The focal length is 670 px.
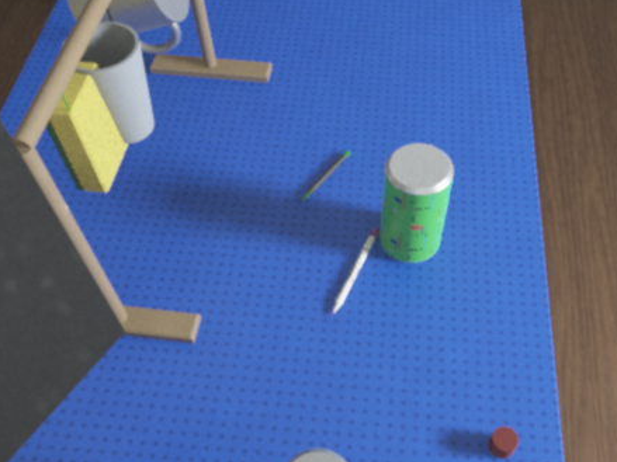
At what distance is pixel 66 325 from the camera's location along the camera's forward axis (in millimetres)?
474

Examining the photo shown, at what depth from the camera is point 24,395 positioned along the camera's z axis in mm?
466

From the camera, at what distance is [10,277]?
0.409 m

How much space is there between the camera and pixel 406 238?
684 millimetres

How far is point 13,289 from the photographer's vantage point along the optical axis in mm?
415

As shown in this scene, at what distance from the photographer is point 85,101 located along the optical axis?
1.887 feet

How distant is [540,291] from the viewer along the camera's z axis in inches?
27.29

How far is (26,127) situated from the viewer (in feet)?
1.612

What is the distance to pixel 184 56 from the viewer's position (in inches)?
36.53
